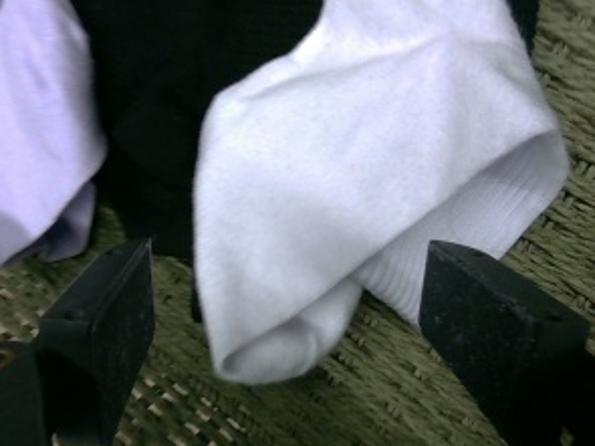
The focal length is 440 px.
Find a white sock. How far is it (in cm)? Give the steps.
Pixel: (382, 146)
Edges: (196, 239), (540, 88)
Size in the image = √((540 - 196)² + (239 - 88)²) = 376 px
Real size ≈ 10.7 cm
Depth = focal length × real size / size in the image = 440 × 10.7 / 376 = 12.5 cm
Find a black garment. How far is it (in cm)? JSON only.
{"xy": [174, 47], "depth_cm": 16.0}
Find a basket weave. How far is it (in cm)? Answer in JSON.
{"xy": [376, 420], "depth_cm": 17.3}
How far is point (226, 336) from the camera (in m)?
0.130
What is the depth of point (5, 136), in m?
0.175
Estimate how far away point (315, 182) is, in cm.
13.3
